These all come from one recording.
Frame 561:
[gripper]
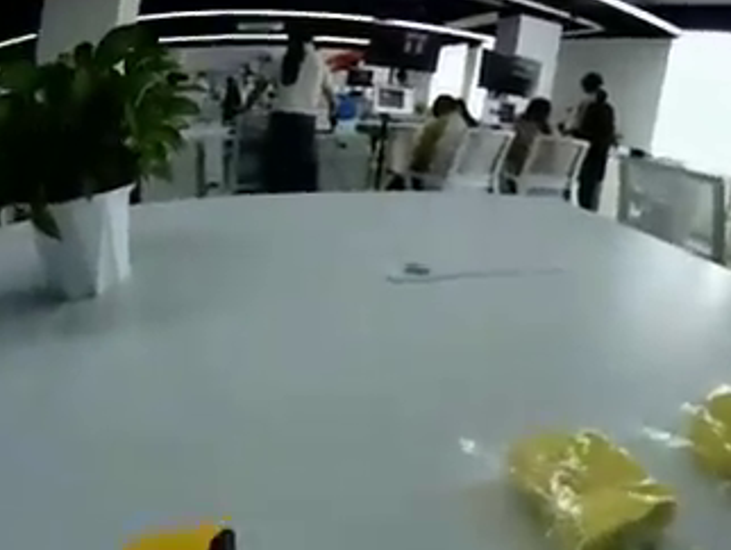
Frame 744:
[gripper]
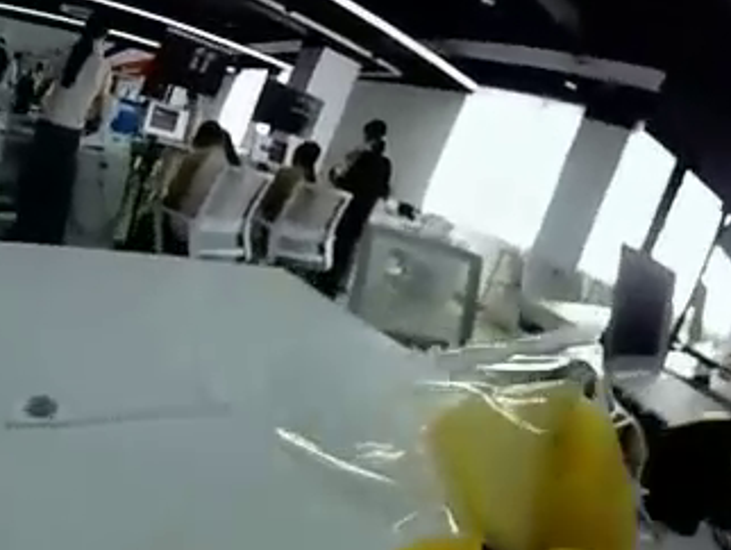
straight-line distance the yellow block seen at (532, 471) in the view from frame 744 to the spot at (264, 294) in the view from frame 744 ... 35 inches.
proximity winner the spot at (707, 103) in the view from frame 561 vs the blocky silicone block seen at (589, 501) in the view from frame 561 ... The blocky silicone block seen at (589, 501) in the view from frame 561.
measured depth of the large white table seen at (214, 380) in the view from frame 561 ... 15 inches.
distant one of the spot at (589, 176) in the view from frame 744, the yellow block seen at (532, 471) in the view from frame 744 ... The spot at (589, 176) in the view from frame 744.
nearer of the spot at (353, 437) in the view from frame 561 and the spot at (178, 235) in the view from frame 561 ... The spot at (353, 437) in the view from frame 561.
